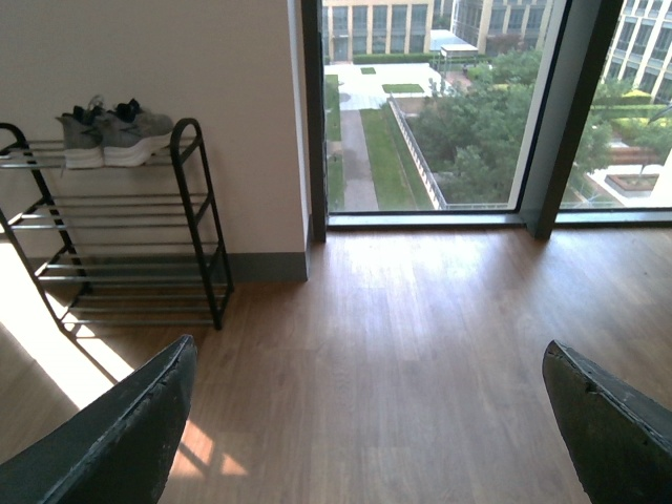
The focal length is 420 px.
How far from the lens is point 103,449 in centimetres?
6.5

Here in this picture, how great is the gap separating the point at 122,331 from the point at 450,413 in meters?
0.908

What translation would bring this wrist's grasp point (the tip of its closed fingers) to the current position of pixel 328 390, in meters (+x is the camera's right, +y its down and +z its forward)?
(-0.027, 0.298, 0.904)

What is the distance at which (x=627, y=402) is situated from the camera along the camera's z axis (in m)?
0.076

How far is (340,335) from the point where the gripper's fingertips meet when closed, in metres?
1.074

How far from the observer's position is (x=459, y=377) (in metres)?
1.037

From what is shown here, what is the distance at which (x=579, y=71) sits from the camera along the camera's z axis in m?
1.226

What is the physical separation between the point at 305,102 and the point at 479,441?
3.181ft

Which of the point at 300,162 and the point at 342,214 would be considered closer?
the point at 300,162

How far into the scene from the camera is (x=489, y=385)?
3.336 ft

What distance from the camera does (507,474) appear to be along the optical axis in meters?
0.842

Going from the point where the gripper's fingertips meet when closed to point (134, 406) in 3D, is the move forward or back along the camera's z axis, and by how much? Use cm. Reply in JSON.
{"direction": "back", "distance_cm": 2.7}

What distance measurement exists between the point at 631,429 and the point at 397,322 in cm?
114.4

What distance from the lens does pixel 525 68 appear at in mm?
1334

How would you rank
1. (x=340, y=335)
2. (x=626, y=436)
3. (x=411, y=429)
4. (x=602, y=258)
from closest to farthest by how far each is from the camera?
(x=626, y=436)
(x=411, y=429)
(x=340, y=335)
(x=602, y=258)

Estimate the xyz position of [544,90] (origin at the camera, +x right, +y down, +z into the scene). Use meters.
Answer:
(0.690, -0.550, 1.371)

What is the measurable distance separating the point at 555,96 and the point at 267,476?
4.493 ft

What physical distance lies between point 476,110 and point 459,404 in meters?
0.963

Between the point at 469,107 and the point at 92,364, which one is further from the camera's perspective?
the point at 469,107

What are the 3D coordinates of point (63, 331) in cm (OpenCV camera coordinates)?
(-77.1, 21.0, 117.2)

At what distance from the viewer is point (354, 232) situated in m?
1.612

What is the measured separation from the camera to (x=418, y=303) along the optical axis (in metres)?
1.271

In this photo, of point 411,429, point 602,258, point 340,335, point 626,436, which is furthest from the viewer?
point 602,258

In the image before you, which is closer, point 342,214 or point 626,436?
point 626,436

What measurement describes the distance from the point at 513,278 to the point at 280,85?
3.100 ft

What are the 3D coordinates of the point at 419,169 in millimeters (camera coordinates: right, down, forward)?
(304, -319, 1525)

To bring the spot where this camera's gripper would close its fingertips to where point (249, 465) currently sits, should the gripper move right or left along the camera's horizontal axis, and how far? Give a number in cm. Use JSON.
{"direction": "left", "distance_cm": 18.5}
